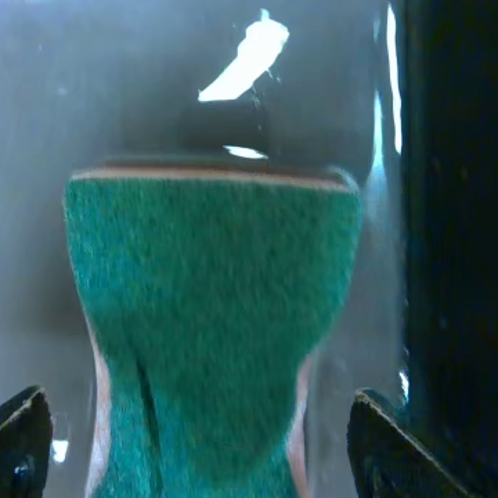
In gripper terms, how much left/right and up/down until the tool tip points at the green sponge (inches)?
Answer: right by 0.1 in / up by 1.5 in
